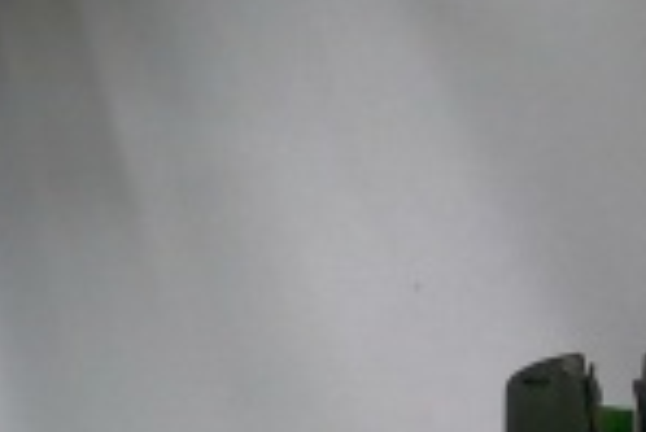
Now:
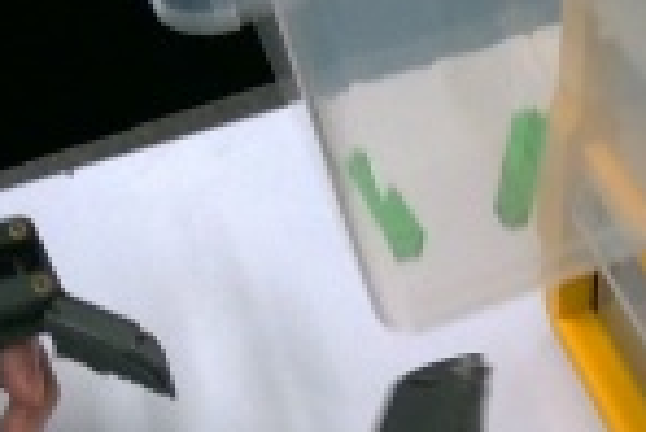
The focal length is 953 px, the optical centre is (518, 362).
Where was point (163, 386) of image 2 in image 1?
out of view
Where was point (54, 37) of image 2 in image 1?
out of view
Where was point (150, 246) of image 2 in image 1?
out of view
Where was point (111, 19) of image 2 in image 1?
out of view
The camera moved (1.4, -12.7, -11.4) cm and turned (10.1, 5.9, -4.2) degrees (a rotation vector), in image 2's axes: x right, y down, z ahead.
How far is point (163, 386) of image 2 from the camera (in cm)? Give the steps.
In image 1: out of view, so can't triangulate
Depth by eye ≈ 28.7 cm
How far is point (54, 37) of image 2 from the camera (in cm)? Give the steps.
In image 1: out of view, so can't triangulate
Depth by eye ≈ 103.6 cm
